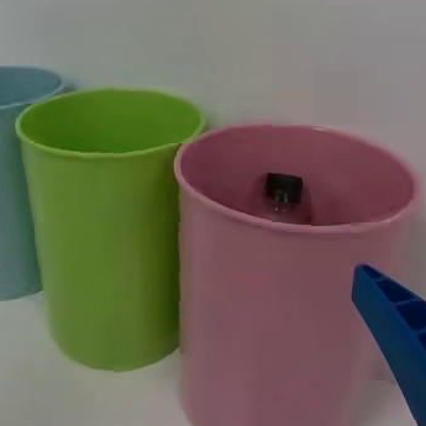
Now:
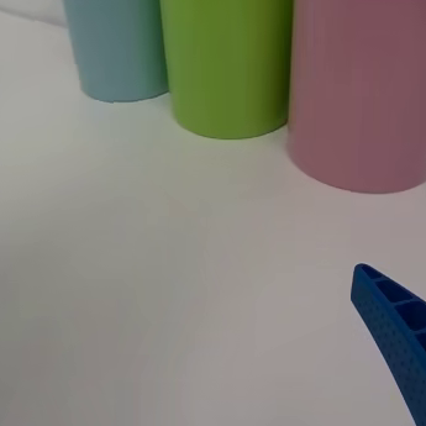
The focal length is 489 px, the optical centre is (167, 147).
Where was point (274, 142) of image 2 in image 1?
[165, 378]
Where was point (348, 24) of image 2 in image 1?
[237, 291]
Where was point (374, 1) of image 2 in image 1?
[265, 274]
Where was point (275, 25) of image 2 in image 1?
[163, 247]
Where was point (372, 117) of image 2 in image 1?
[271, 394]
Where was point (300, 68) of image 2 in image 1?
[187, 317]
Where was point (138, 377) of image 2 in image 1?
out of view
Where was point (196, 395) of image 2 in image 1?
out of view
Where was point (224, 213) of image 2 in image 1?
out of view
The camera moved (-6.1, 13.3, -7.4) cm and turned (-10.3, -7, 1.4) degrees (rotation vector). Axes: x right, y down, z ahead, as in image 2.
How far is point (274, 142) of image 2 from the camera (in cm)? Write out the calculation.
Match in image 1: (165, 378)
Lens distortion: small
Corrected for the turn = (165, 378) rotated by (10.3, 7, -1.4) degrees = (228, 278)
Disparity in y = 278 - 142 = 136 px
Pixels from centre = 278 - 147 = 131 px
Depth = (focal length * move down - pixels from centre * move ahead) / disparity = (489 * 13.3 - 131 * (-7.4)) / 136 = (6503.7 - (-969.4)) / 136 = 7473.1 / 136 = 54.9 cm
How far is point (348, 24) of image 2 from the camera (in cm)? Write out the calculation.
Match in image 1: (237, 291)
Lens distortion: small
Corrected for the turn = (237, 291) rotated by (10.3, 7, -1.4) degrees = (298, 199)
Disparity in y = 199 - 24 = 175 px
Pixels from centre = 199 - 147 = 52 px
Depth = (focal length * move down - pixels from centre * move ahead) / disparity = (489 * 13.3 - 52 * (-7.4)) / 175 = (6503.7 - (-384.8)) / 175 = 6888.5 / 175 = 39.4 cm
